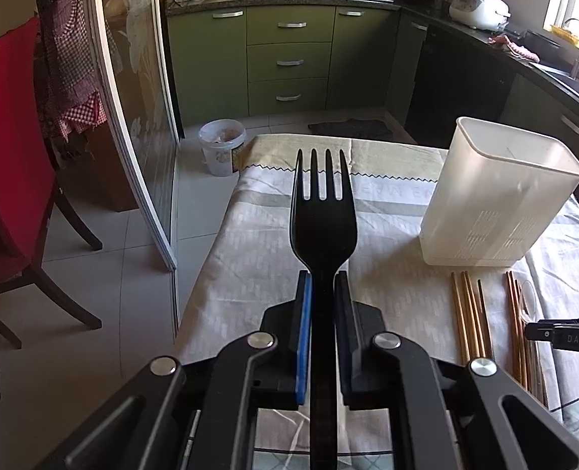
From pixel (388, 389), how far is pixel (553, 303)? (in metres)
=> They're about 0.371 m apart.
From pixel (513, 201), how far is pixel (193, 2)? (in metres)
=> They're about 1.654 m apart.
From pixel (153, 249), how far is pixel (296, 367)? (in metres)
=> They're about 1.291 m apart.
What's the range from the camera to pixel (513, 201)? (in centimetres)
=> Roughly 22.9 cm from the viewpoint.
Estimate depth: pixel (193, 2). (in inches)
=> Pixel (193, 2) sits about 47.0 in away.
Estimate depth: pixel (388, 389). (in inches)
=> Looks like 2.4 in.
